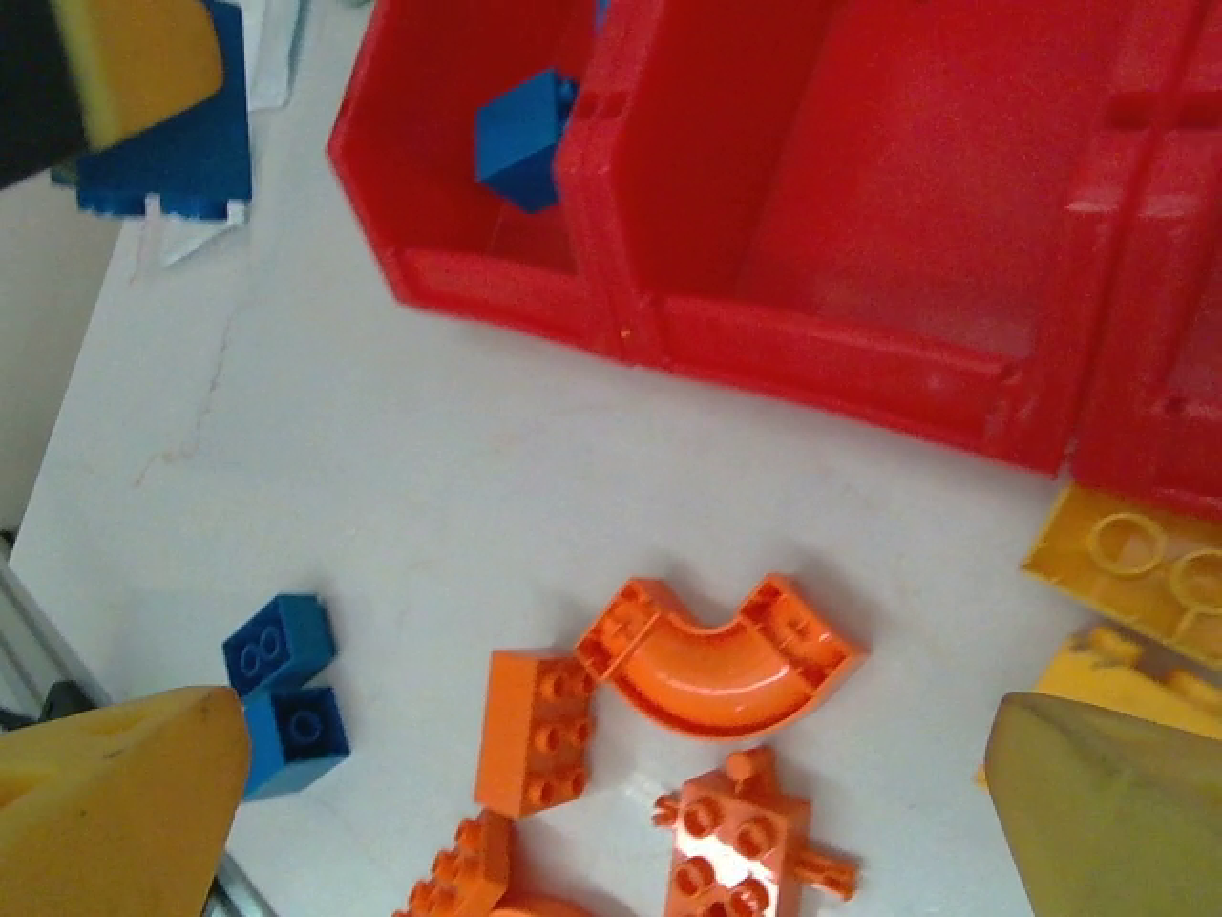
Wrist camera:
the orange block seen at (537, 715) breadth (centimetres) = 3.4
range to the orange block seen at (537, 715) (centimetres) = 23.2
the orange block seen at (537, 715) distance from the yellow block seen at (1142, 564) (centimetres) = 16.5
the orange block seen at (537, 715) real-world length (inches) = 1.9
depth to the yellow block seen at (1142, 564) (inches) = 6.4
